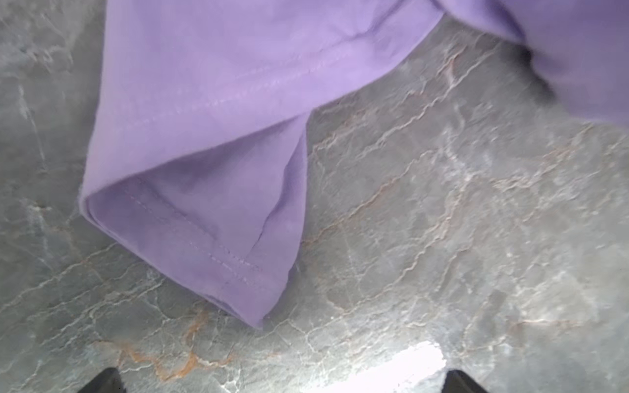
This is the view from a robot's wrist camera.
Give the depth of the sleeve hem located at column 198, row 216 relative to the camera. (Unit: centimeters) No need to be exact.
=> 13 centimeters
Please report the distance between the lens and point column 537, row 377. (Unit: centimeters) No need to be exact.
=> 17 centimeters
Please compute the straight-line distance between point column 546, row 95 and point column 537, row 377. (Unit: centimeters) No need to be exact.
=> 13 centimeters
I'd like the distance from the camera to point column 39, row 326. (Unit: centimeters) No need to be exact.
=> 11 centimeters
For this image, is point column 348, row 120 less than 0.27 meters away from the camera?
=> yes
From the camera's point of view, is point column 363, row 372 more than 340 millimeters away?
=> no
